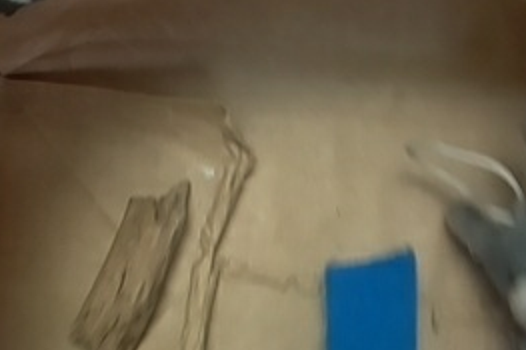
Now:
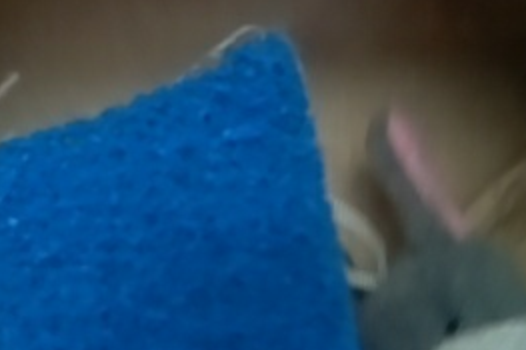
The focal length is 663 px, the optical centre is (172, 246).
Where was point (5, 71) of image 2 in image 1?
[253, 65]
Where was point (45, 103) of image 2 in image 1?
[275, 86]
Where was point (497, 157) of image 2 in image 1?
out of view
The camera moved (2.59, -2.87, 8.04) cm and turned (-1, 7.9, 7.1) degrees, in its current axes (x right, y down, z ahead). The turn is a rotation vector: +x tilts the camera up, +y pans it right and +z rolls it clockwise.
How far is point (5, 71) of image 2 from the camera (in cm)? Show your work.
Same point in image 1: (253, 65)
Lens distortion: small
With the camera's turn undone = (253, 65) rotated by (1, -7.9, -7.1) degrees = (138, 50)
Parallax in x = 138 − 5 = 133 px
Pixels from centre = 138 − 172 = -34 px
Depth = (focal length × move right − pixels from centre × move ahead) / parallax = (663 × 2.59 − (-34) × 8.04) / 133 = (1717.17 − (-273.36)) / 133 = 1990.53 / 133 = 15.0 cm
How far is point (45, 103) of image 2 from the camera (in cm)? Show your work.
Same point in image 1: (275, 86)
Lens distortion: small
With the camera's turn undone = (275, 86) rotated by (1, -7.9, -7.1) degrees = (162, 70)
Parallax in x = 162 − 45 = 117 px
Pixels from centre = 162 − 172 = -10 px
Depth = (focal length × move right − pixels from centre × move ahead) / parallax = (663 × 2.59 − (-10) × 8.04) / 117 = (1717.17 − (-80.4)) / 117 = 1797.57 / 117 = 15.4 cm
